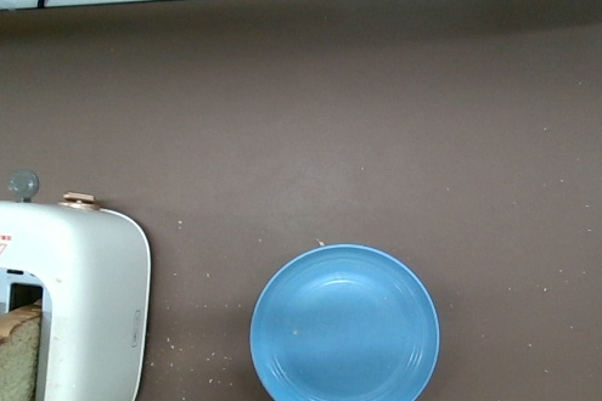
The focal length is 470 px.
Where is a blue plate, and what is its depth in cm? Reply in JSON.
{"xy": [344, 321], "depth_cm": 51.2}
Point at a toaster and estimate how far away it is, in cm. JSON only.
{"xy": [72, 254], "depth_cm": 35.7}
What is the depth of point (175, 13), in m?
0.50
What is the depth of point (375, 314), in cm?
51.0
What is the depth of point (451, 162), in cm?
51.1
